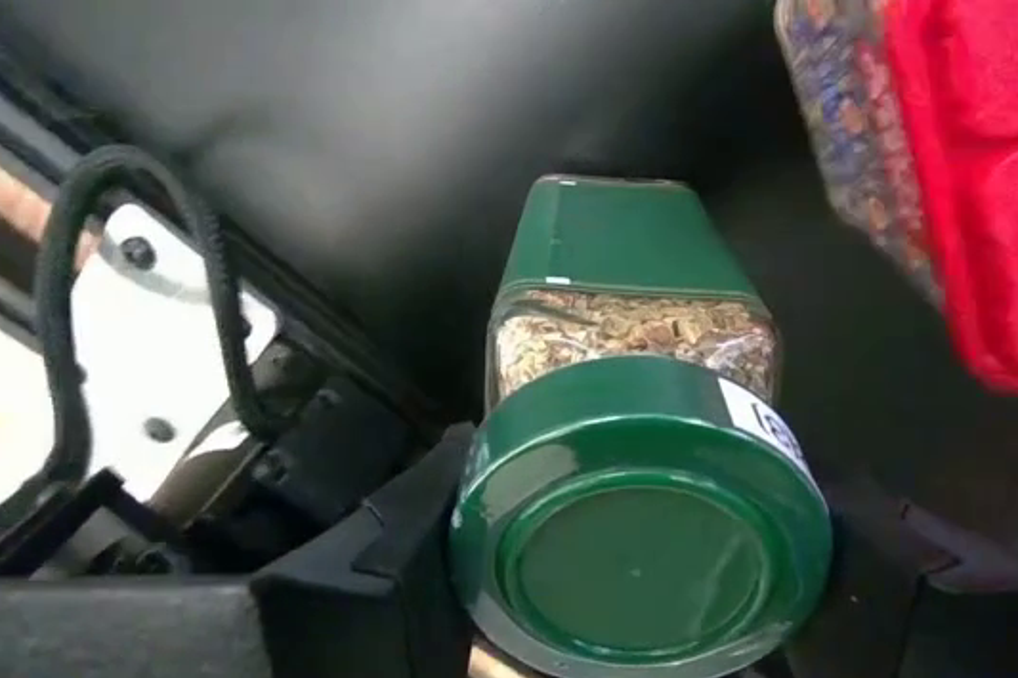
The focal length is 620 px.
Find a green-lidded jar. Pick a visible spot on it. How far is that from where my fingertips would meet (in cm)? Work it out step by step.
Where the fingertips would meet: at (611, 458), depth ≈ 11.0 cm
Green-lidded jar: at (644, 535), depth ≈ 6.9 cm
Ahead = object depth − fingertip depth = 6.9 − 11.0 = -4.1 cm
Right of the fingertips ≈ 0.0 cm
Down from the fingertips ≈ 0.2 cm
Straight-line distance = √(ahead² + right² + down²) = √((-4.1)² + 0.0² + 0.2²) = 4.1 cm
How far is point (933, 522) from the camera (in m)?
0.07
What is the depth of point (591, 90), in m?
0.16
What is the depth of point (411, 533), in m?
0.07
